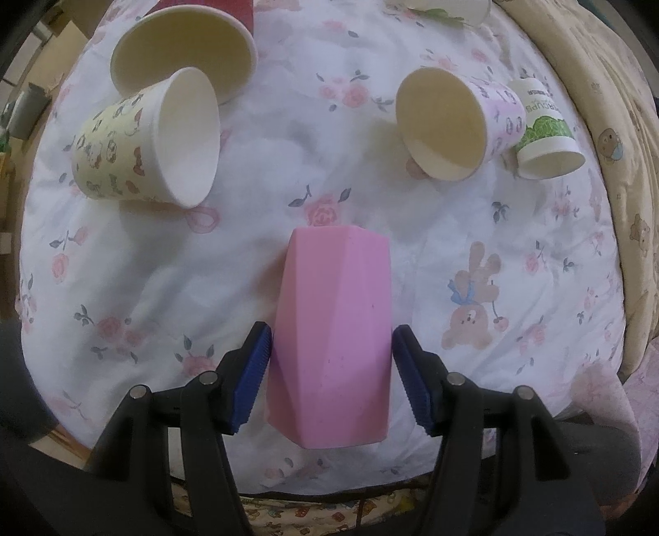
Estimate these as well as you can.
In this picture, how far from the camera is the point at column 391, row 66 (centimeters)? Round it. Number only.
15
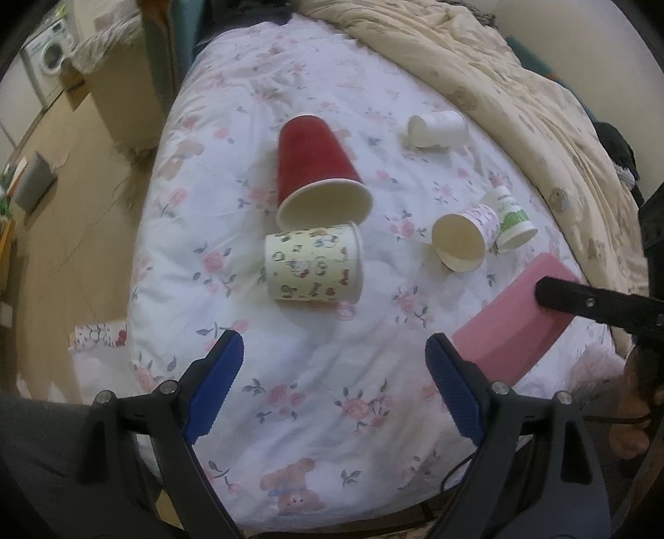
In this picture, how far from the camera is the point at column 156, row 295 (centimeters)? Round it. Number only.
18
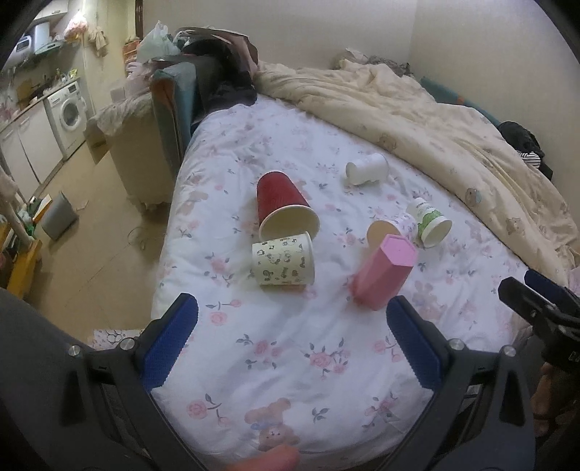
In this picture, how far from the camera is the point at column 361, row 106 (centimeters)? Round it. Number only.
62
